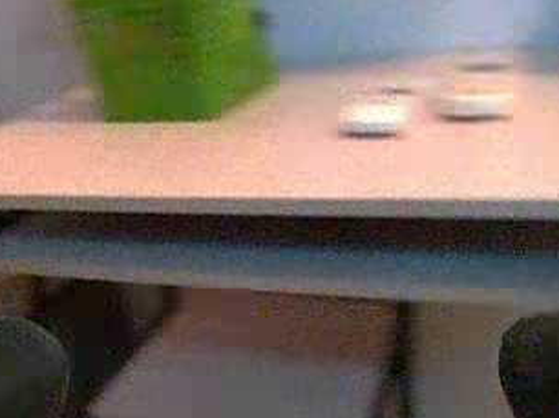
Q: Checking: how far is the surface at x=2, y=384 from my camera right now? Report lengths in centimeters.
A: around 7.9 centimeters
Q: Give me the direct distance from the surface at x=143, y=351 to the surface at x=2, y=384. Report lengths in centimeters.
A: around 92.2 centimeters
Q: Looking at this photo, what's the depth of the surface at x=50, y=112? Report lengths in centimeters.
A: around 84.2 centimeters
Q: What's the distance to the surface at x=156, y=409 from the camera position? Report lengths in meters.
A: around 0.855 meters
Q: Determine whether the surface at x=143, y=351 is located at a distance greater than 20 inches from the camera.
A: yes
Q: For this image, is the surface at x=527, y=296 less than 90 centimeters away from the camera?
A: yes
